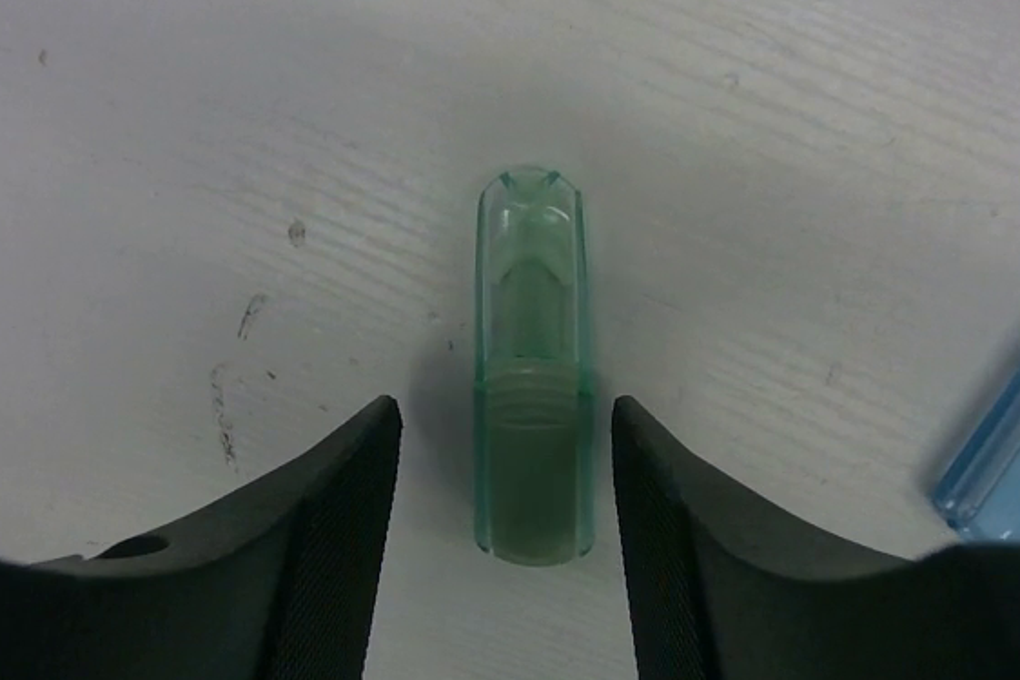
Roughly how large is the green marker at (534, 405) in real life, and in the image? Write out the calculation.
True size ≈ 8.3 cm
Edges: (534, 169), (534, 564)
Apparent size = 564 - 169 = 395 px
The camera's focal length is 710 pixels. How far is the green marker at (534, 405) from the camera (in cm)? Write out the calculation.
Depth = focal length * true size / apparent size = 710 * 8.3 / 395 = 14.9 cm
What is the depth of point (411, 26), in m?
0.137
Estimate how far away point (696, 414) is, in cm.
15.5
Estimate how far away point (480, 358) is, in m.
0.146
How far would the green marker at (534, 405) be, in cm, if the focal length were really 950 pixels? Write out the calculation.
Depth = focal length * true size / apparent size = 950 * 8.3 / 395 = 20.0 cm
